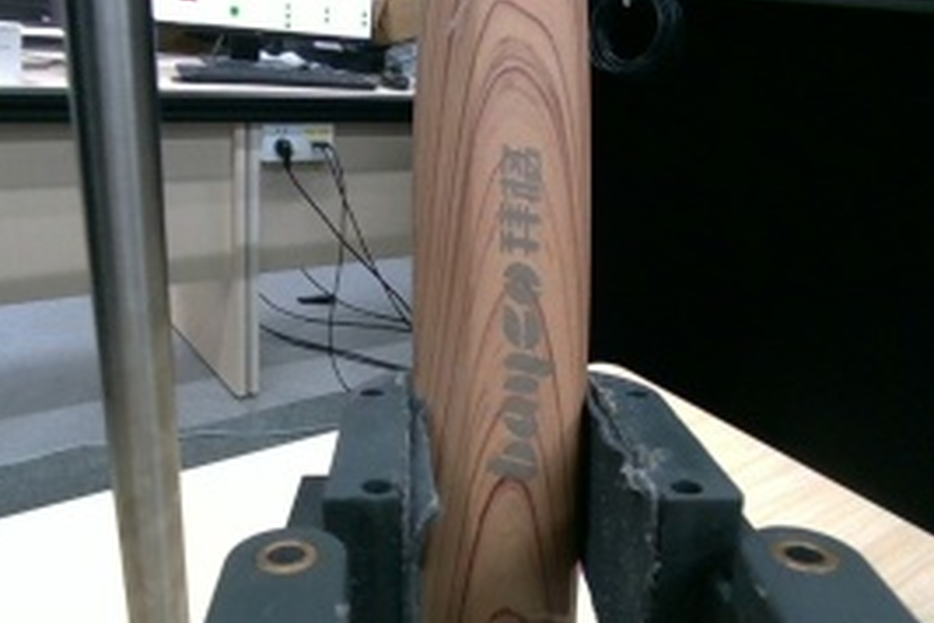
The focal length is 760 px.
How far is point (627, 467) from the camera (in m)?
0.084
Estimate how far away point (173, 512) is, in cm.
21.0
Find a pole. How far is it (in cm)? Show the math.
Pixel: (127, 313)
Opposite edges: (94, 310), (171, 302)
Size in pixels = √((171 − 94)² + (310 − 302)²) = 77 px
Physical size ≈ 1.7 cm
Depth = focal length × physical size / size in pixels = 760 × 1.7 / 77 = 16.8 cm
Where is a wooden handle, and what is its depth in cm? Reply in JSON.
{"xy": [501, 351], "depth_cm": 9.4}
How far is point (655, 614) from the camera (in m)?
0.079
